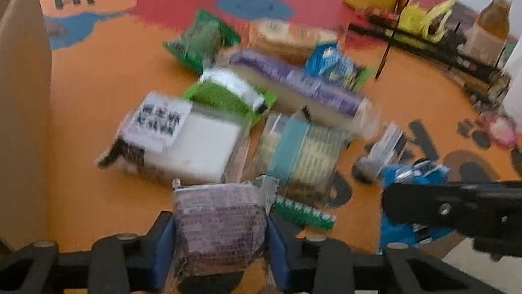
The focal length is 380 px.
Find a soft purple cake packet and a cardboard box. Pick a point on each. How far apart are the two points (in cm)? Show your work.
Soft purple cake packet: pixel (217, 232), depth ≈ 13.4 cm
Cardboard box: pixel (14, 77), depth ≈ 15.9 cm
Difference in the image plane ≈ 11.6 cm
Depth difference = 15.9 − 13.4 = 2.5 cm
Total distance = √(difference in the image plane² + depth difference²) = √(11.6² + 2.5²) = 11.9 cm
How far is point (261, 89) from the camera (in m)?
0.269
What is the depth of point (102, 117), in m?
0.262
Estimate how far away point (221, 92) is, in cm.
25.7
